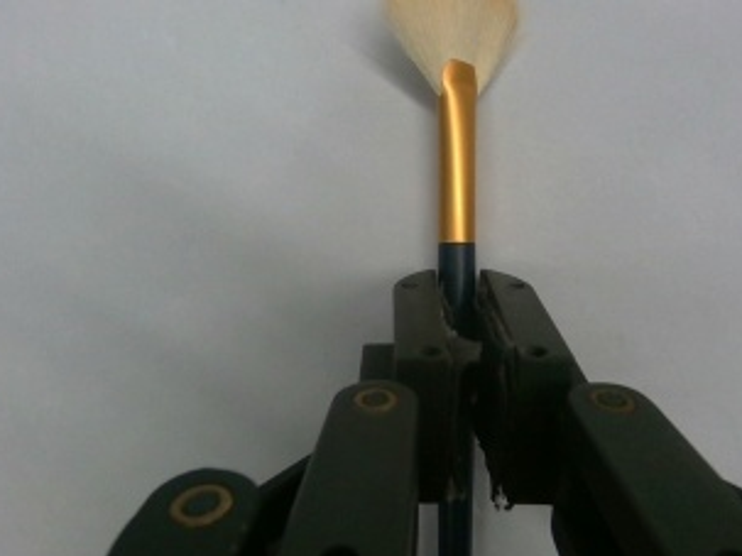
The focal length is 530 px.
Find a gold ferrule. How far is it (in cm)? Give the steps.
Position in the image: (456, 99)
Endpoints: (457, 62), (457, 241)
Span in pixels = 241 - 62 = 179 px
True span ≈ 3.0 cm
Distance from the camera = focal length · true span / span in pixels = 530 · 3.0 / 179 = 8.9 cm
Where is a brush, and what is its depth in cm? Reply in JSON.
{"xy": [454, 33], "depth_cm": 8.8}
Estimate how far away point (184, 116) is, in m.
0.114
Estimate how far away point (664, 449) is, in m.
0.066
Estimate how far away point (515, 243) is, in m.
0.109
